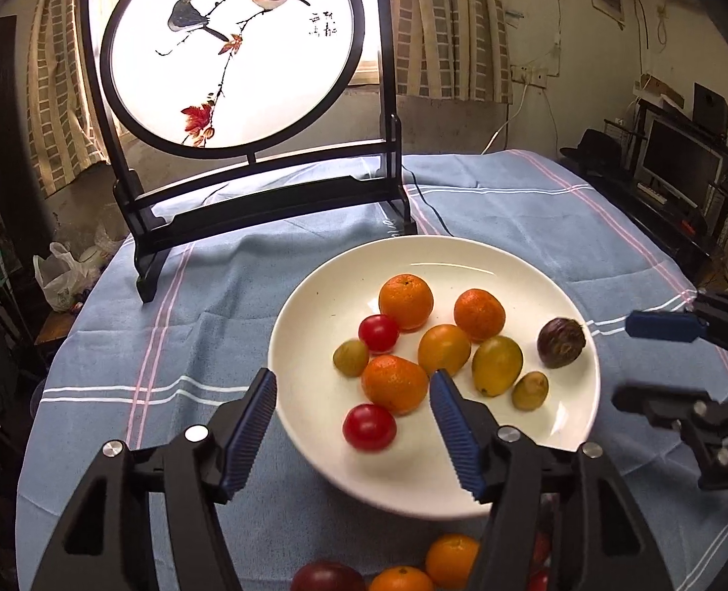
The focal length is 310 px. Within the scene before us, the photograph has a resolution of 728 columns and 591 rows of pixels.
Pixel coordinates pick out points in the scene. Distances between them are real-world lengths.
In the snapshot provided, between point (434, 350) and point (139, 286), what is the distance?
341 mm

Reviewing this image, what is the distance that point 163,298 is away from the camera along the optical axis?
301 mm

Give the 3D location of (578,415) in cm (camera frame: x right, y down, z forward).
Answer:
(14.8, 8.1, 15.9)

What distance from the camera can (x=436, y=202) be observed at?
43.0cm

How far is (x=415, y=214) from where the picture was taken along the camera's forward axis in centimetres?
40.6

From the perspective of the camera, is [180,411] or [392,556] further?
[180,411]

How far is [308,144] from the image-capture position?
93.6 cm

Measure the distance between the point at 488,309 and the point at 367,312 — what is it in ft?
0.34

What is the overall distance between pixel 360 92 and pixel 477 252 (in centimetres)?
85.0

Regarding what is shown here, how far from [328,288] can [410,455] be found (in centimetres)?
15.9

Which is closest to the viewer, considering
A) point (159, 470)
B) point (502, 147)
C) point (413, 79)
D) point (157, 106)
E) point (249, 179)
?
point (159, 470)

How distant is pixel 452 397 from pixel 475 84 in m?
0.98

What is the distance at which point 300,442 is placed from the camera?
15.6cm

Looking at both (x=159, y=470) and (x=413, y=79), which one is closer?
(x=159, y=470)

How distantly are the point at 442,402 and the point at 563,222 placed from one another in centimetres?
42.7

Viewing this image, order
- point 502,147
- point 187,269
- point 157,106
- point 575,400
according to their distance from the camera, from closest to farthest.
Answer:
point 575,400
point 157,106
point 187,269
point 502,147

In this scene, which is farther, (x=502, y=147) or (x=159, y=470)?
(x=502, y=147)

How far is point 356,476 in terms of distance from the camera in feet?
0.49

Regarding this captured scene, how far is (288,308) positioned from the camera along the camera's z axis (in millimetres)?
236

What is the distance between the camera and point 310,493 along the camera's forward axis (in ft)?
0.53

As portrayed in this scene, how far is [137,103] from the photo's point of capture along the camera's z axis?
0.689 ft

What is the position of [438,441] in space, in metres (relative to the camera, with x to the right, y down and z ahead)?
(0.050, 0.095, 0.180)

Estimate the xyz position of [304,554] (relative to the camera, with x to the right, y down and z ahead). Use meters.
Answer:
(-0.033, 0.155, 0.130)
